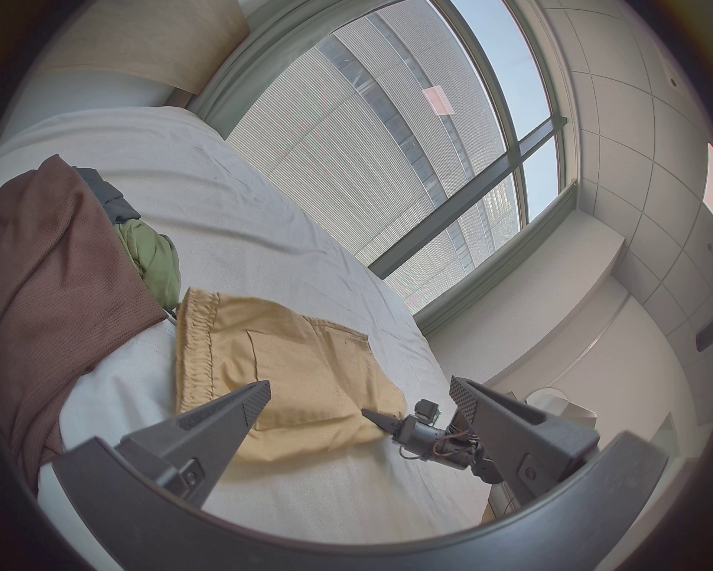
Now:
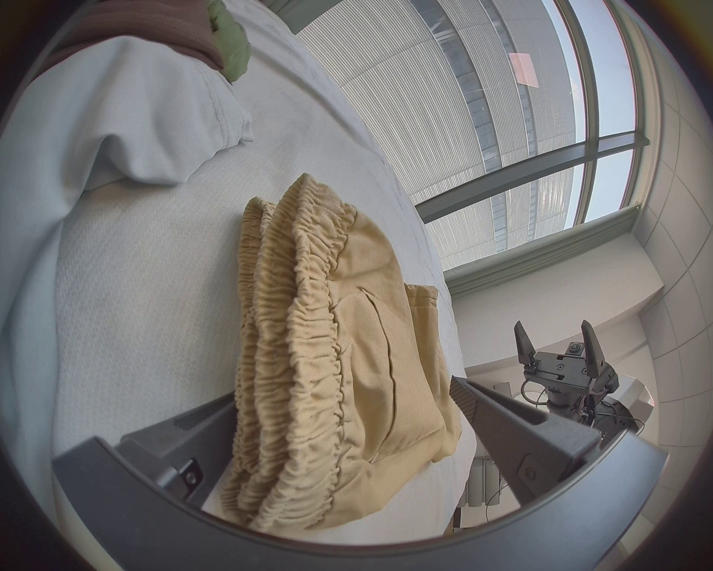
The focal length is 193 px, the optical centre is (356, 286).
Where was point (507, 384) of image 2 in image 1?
[512, 392]
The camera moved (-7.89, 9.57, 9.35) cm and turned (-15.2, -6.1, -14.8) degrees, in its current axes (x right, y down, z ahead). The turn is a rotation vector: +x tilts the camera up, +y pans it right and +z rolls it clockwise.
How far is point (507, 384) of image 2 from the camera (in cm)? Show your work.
Same point in image 1: (512, 392)
Lens distortion: too large to triangulate
Depth ≈ 171.2 cm
